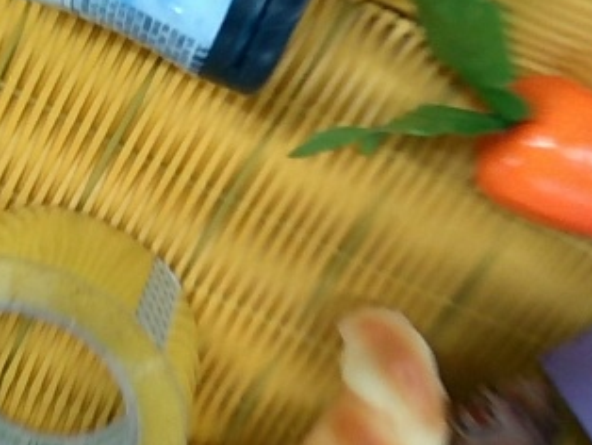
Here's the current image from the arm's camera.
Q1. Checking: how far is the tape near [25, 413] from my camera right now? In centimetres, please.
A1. 27.5cm

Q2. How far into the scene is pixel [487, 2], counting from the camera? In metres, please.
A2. 0.207m

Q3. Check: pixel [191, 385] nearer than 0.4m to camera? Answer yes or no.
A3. Yes

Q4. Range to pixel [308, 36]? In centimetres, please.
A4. 23.8cm

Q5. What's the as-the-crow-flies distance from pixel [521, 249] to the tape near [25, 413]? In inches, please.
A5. 7.7in

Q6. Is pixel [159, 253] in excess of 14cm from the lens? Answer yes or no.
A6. Yes

